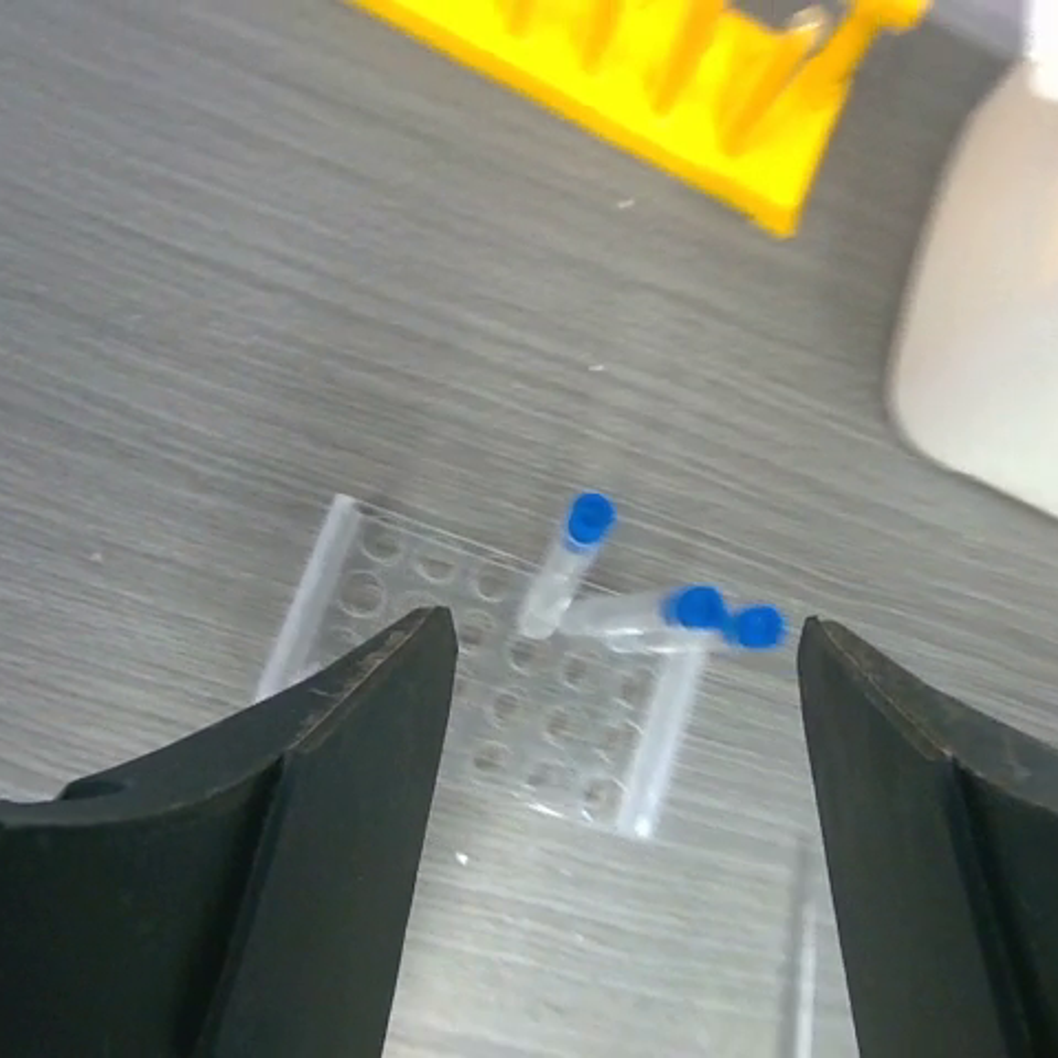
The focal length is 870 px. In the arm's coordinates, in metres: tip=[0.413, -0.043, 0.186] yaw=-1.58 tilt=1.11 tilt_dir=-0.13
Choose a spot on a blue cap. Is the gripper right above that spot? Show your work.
Blue cap: at (691, 607)
Spot straight below the gripper: (515, 674)
Error right in the picture ≈ 0.039 m
Error up in the picture ≈ 0.016 m
Picture right, in the arm's axes = (cos(yaw), sin(yaw)) = (cos(-1.58), sin(-1.58)) = (-0.009, -1.000)
Picture up, in the arm's axes = (-sin(yaw), cos(yaw)) = (1.000, -0.009)
Move = error right * picture right + error up * picture up = 0.039 * (-0.009, -1.000) + 0.016 * (1.000, -0.009) = (0.016, -0.039) m
Target = tip + move = (0.413, -0.043) + (0.016, -0.039) = (0.429, -0.082) m
Length of the move = sqrt(0.016^2 + (-0.039)^2) = 0.042 m
Lined up (within 0.02 m)? 0.042 >= 0.02, so no
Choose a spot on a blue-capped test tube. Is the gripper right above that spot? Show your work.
Blue-capped test tube: at (587, 523)
Spot straight below the gripper: (515, 674)
Error right in the picture ≈ 0.009 m
Error up in the picture ≈ 0.038 m
Picture right, in the arm's axes = (cos(yaw), sin(yaw)) = (cos(-1.58), sin(-1.58)) = (-0.009, -1.000)
Picture up, in the arm's axes = (-sin(yaw), cos(yaw)) = (1.000, -0.009)
Move = error right * picture right + error up * picture up = 0.009 * (-0.009, -1.000) + 0.038 * (1.000, -0.009) = (0.038, -0.009) m
Target = tip + move = (0.413, -0.043) + (0.038, -0.009) = (0.451, -0.052) m
Length of the move = sqrt(0.038^2 + (-0.009)^2) = 0.039 m
Lined up (within 0.02 m)? 0.039 >= 0.02, so no
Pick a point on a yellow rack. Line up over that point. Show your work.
Yellow rack: at (730, 100)
Spot straight below the gripper: (515, 674)
Error right in the picture ≈ 0.076 m
Error up in the picture ≈ 0.233 m
Picture right, in the arm's axes = (cos(yaw), sin(yaw)) = (cos(-1.58), sin(-1.58)) = (-0.009, -1.000)
Picture up, in the arm's axes = (-sin(yaw), cos(yaw)) = (1.000, -0.009)
Move = error right * picture right + error up * picture up = 0.076 * (-0.009, -1.000) + 0.233 * (1.000, -0.009) = (0.232, -0.078) m
Target = tip + move = (0.413, -0.043) + (0.232, -0.078) = (0.645, -0.121) m
Length of the move = sqrt(0.232^2 + (-0.078)^2) = 0.245 m
Lined up before moving (within 0.02 m)? 0.245 >= 0.02, so no
